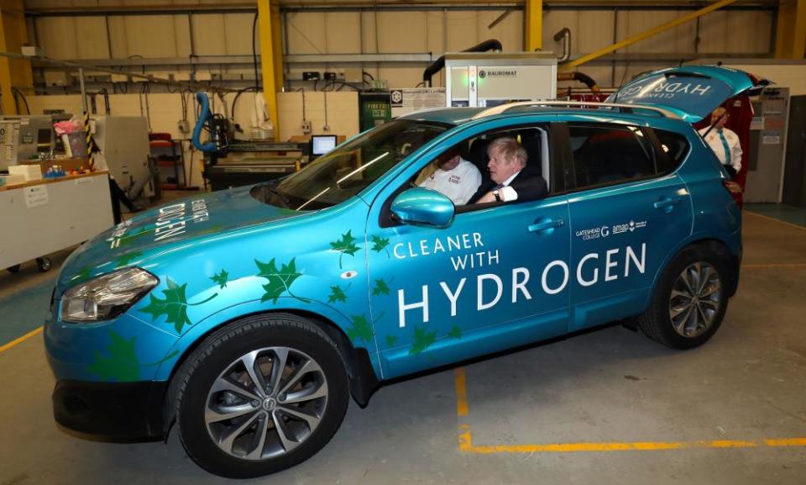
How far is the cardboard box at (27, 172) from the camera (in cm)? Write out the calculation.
Edges: (8, 174), (42, 173)
Physical size ~ 36.6 cm
Size in the image = sqrt((42 - 8)**2 + (174 - 173)**2) = 34 px
Focal length ~ 560 px
Distance = focal length * physical size / size in the image = 560 * 36.6 / 34 = 602.8 cm
